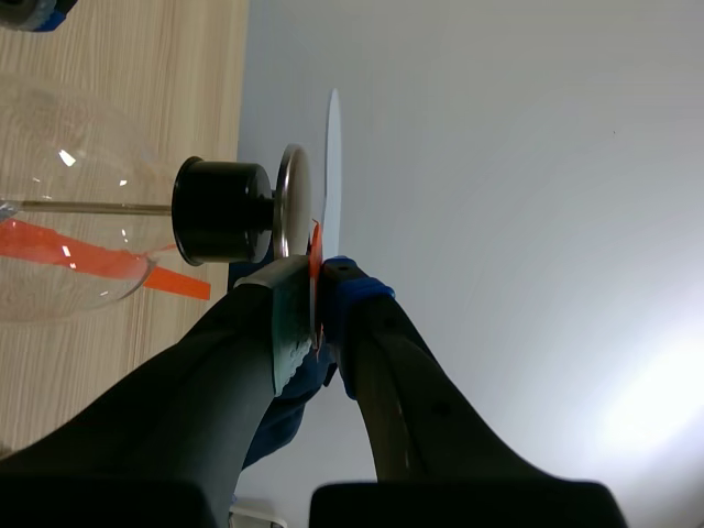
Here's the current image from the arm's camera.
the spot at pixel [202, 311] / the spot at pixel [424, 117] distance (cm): 63.3
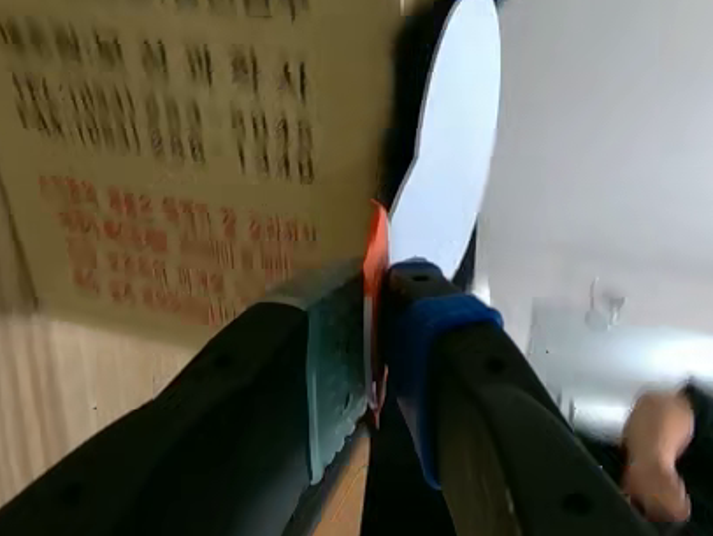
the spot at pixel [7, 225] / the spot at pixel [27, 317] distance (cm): 2.8
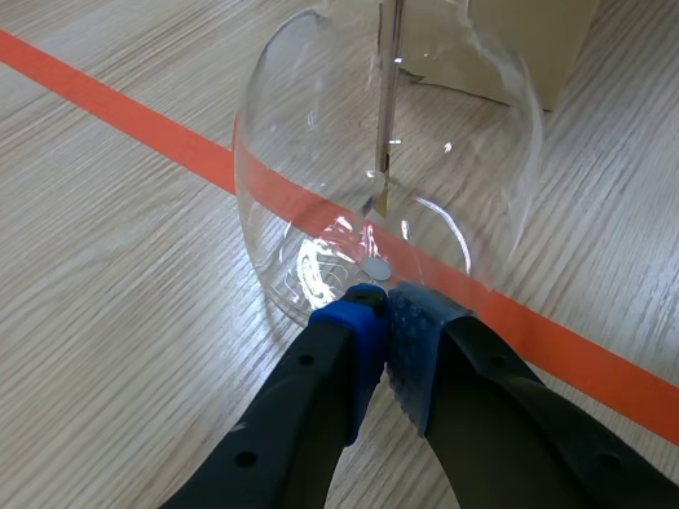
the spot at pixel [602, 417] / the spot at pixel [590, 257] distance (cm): 6.6
